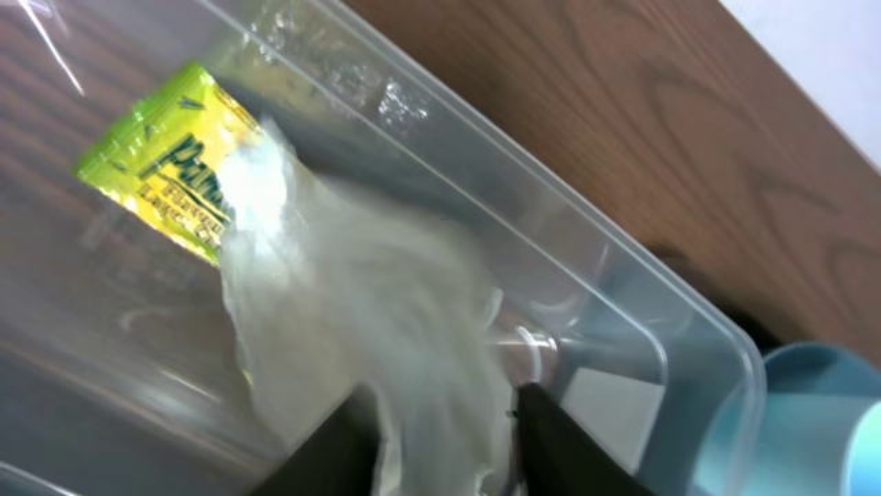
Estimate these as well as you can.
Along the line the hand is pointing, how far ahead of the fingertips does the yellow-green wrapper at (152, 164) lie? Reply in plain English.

Measured along the approach axis, the fingertips are short of the yellow-green wrapper at (152, 164) by 8.2 centimetres.

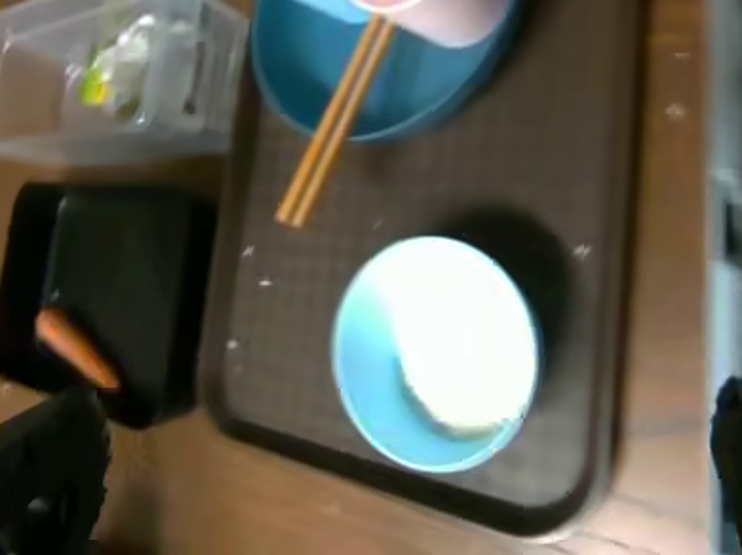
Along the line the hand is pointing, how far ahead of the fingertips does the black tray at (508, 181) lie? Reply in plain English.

Measured along the approach axis, the fingertips are short of the black tray at (508, 181) by 26.5 centimetres.

